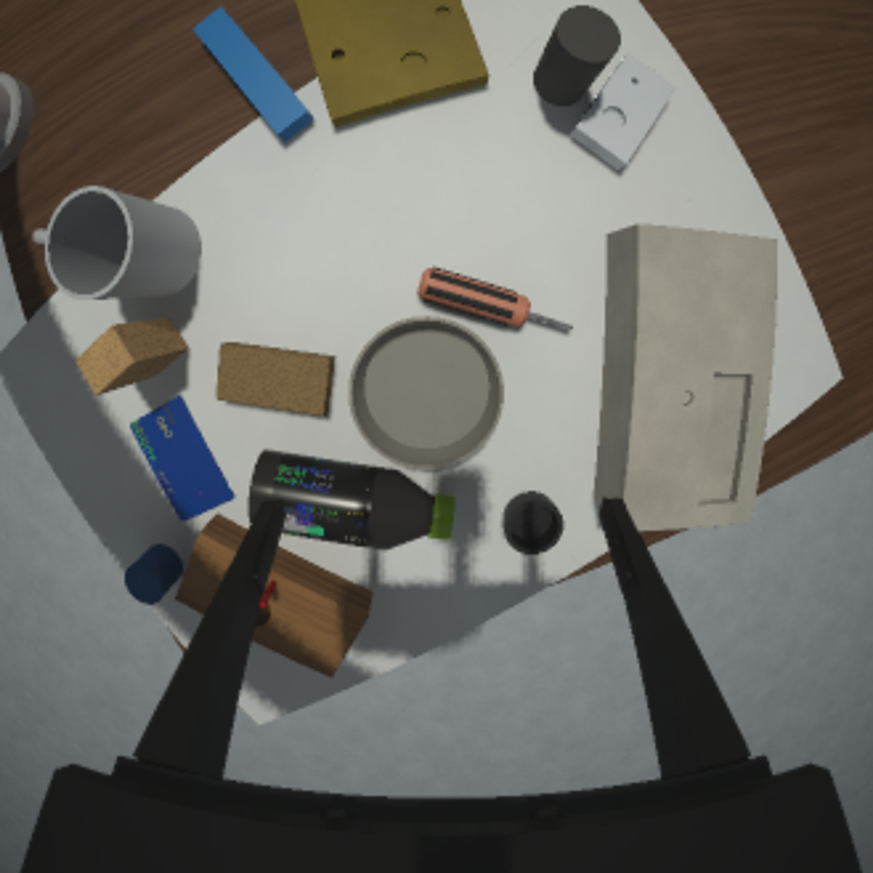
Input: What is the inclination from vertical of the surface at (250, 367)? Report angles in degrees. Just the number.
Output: 90
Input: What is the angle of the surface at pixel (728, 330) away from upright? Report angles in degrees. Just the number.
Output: 90
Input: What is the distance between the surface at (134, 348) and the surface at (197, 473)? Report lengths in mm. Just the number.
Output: 122
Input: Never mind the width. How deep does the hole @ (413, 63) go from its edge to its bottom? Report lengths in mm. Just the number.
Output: 4
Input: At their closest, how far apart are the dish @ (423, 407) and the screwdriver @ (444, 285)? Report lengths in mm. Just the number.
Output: 9
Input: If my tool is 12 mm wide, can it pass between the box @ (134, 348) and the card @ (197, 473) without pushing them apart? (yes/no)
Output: yes
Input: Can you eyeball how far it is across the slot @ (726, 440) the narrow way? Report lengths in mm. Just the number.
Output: 29
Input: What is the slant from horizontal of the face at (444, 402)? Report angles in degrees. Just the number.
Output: 0
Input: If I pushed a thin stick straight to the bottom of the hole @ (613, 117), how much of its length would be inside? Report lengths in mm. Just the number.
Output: 5
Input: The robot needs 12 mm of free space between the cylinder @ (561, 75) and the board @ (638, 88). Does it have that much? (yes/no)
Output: no
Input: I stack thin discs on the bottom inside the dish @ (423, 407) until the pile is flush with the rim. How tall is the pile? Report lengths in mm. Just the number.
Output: 23
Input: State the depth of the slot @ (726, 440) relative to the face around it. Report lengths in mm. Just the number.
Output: 9
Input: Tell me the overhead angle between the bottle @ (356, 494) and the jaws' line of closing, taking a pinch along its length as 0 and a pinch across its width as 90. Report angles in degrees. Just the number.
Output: 9
